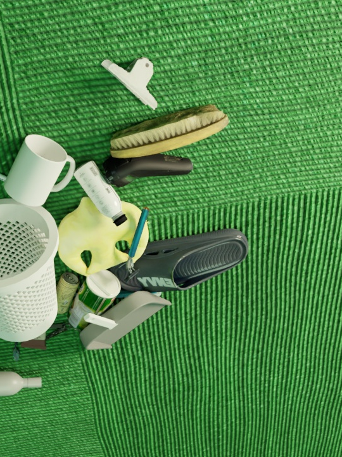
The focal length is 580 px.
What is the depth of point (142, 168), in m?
0.949
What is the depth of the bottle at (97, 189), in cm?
96.6
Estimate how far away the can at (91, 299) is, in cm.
110.5
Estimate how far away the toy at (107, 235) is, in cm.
103.0
